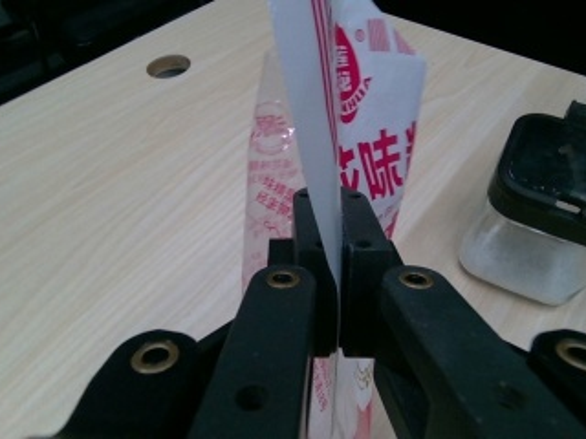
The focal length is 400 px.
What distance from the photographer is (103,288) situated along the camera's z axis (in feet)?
0.90

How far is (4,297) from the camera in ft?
0.90

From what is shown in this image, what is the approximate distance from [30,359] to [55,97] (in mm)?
292

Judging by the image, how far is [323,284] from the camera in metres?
0.09

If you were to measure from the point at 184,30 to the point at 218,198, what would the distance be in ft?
0.98

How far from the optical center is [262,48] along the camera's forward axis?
0.46 meters

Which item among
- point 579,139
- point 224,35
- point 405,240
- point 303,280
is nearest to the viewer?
point 303,280

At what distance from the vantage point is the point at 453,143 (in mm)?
349

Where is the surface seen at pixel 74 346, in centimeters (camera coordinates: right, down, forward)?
(-13.7, 8.0, 24.9)

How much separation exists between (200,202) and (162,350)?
0.26 m

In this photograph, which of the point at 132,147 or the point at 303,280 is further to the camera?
the point at 132,147

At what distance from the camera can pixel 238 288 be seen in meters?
0.27

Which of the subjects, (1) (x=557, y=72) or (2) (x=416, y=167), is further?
(1) (x=557, y=72)

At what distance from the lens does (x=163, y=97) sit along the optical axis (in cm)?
41.2

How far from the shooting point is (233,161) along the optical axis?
1.135 ft

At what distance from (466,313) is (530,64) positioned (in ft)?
1.51

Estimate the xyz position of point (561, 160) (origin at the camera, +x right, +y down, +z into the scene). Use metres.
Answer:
(0.142, -0.032, 0.207)

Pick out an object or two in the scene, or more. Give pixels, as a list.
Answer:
- pouch [365,119]
